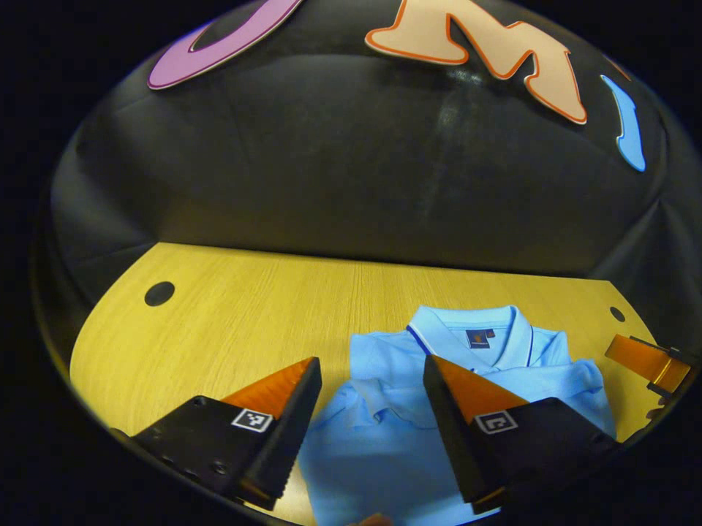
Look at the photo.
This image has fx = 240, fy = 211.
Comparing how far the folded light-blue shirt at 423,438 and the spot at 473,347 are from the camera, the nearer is the folded light-blue shirt at 423,438.
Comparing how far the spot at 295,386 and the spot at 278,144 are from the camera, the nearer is the spot at 295,386.
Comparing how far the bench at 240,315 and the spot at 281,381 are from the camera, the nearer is the spot at 281,381.
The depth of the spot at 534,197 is 23.2 centimetres.
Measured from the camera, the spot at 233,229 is 30.2 centimetres away.
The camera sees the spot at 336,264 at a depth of 32.9 centimetres.
